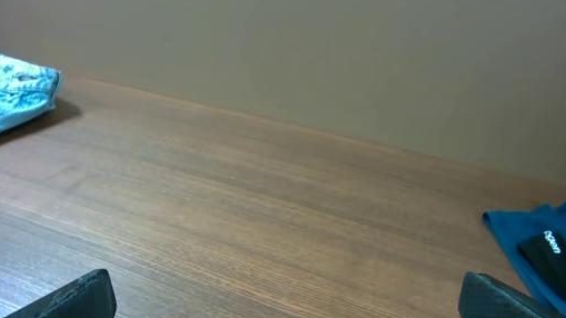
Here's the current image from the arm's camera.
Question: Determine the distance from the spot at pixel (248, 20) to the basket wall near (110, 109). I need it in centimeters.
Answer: basket wall not visible

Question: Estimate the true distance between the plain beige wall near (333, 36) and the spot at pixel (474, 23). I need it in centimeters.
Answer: 20.1

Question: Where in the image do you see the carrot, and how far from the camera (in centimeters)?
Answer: can't see any carrot

